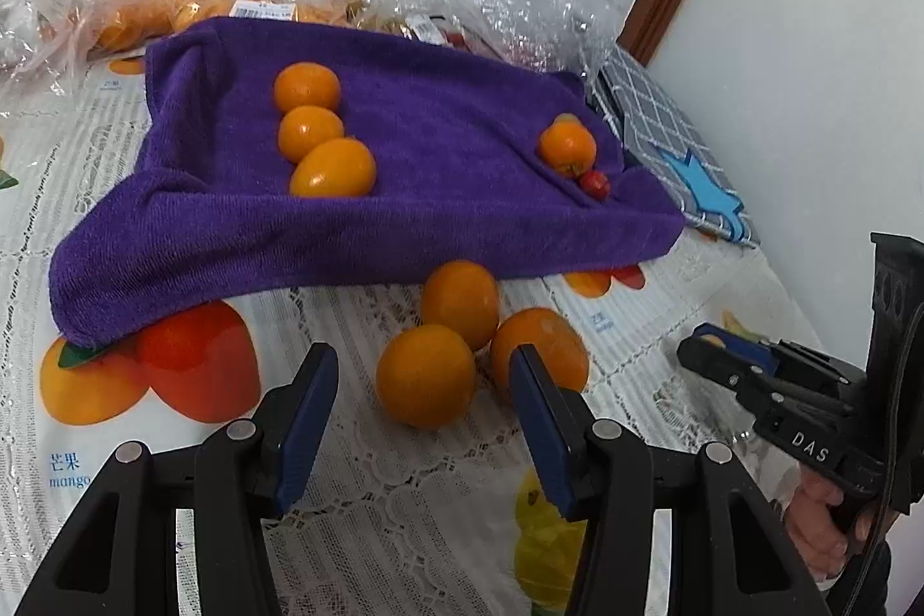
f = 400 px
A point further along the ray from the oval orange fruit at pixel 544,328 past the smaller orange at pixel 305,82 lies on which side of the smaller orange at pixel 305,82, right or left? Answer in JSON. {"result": "left"}
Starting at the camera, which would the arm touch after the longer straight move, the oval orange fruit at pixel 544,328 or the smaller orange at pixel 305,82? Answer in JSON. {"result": "the smaller orange"}
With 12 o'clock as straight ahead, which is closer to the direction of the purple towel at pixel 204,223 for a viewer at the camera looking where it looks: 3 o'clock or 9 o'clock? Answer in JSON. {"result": "9 o'clock"}
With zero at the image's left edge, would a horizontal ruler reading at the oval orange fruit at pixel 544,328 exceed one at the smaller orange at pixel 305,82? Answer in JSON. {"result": "yes"}
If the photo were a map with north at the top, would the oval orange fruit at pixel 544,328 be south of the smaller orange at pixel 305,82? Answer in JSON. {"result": "yes"}
